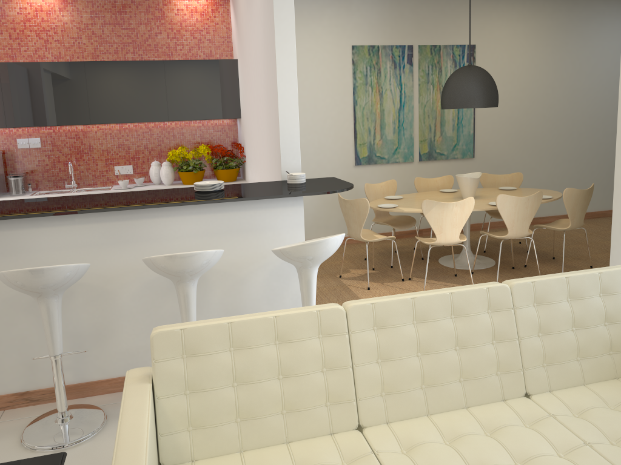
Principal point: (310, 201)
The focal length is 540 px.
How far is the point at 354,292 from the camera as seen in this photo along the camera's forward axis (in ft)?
17.0

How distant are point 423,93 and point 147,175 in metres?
3.64

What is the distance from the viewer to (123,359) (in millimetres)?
3433

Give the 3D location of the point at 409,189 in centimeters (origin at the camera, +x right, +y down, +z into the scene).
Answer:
(132, -15, 719)

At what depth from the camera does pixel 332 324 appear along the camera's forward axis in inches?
86.9

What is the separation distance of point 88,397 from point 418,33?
5625 mm

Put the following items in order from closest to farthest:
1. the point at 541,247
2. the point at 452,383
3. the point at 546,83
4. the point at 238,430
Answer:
the point at 238,430 → the point at 452,383 → the point at 541,247 → the point at 546,83

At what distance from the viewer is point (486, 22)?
23.3 feet

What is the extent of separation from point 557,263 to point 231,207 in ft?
13.3

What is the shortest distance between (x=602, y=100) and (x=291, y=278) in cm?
631

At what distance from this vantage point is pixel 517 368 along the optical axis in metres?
2.38

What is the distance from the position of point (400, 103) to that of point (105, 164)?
3707mm

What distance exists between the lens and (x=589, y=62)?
7.62 meters

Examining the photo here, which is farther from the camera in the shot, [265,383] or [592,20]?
[592,20]

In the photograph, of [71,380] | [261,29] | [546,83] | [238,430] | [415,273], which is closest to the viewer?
[238,430]

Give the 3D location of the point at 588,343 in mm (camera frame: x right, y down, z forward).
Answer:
(1283, 660, 2477)

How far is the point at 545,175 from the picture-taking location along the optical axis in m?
7.71

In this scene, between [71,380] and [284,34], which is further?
[284,34]

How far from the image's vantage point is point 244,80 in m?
5.64

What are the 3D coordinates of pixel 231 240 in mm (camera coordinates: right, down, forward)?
(-512, 256, 3500)

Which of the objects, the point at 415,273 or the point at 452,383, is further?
the point at 415,273

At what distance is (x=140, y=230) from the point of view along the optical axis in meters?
3.34

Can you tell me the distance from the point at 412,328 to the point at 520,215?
3.27 meters
